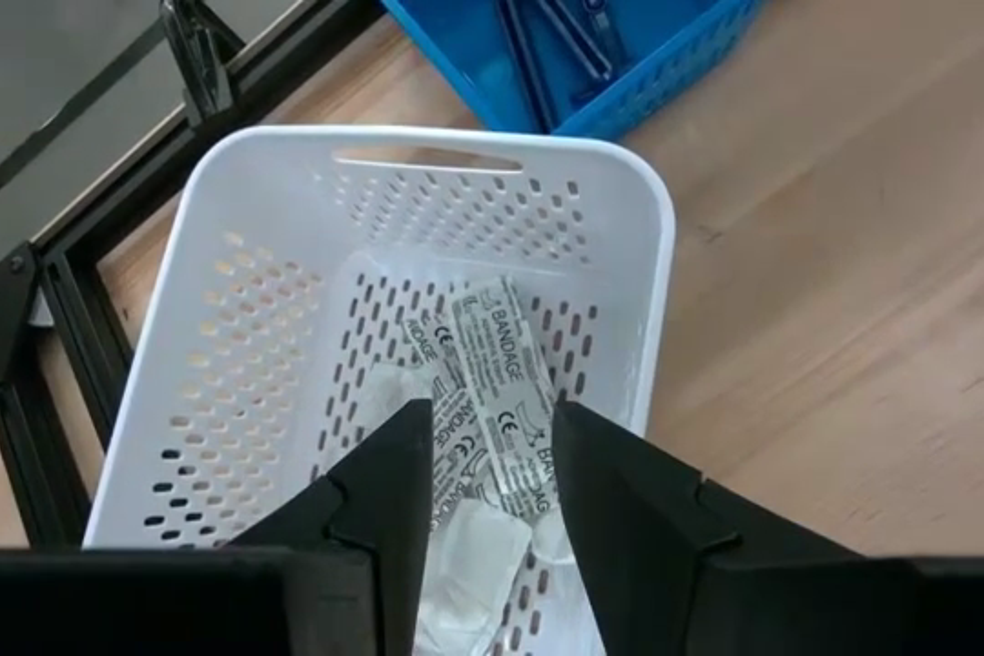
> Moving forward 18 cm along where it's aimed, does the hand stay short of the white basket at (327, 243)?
no
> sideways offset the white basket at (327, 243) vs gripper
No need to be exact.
left by 6 cm
